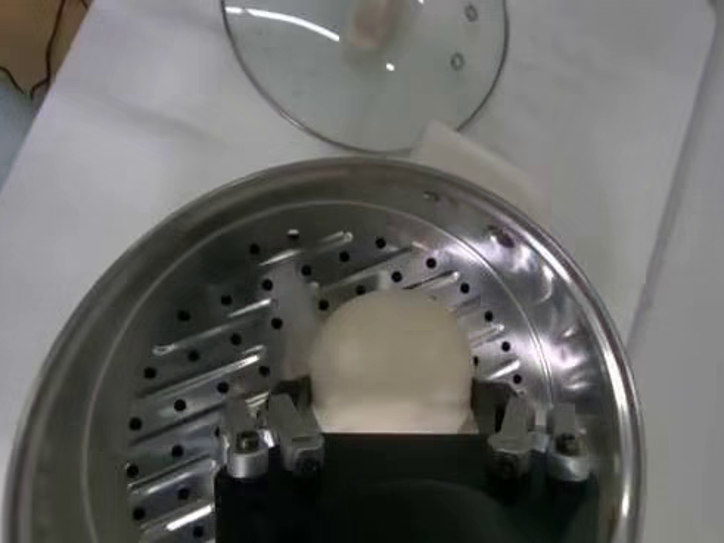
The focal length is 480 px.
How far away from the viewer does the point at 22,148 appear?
395mm

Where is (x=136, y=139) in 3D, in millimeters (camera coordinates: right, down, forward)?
(-192, -112, 412)

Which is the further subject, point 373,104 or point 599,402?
point 373,104

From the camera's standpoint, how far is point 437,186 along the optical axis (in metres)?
0.24

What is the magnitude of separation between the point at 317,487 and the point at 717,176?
1.759 ft

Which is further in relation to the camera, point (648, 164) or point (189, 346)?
point (648, 164)

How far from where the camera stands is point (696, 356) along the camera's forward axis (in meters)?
0.44

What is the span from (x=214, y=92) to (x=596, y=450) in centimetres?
40.0

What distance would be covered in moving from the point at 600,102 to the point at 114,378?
0.52 m

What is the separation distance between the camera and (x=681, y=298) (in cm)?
47.0

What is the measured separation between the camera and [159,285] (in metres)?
0.26

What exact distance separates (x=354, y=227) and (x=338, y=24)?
10.22 inches

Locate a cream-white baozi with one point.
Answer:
(385,363)

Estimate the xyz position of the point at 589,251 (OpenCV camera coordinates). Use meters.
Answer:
(0.237, -0.021, 0.499)

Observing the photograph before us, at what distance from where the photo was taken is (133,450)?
10.15 inches

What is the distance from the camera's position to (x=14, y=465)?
190mm

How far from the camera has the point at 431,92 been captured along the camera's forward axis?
46.8 cm

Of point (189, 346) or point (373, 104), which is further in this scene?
point (373, 104)
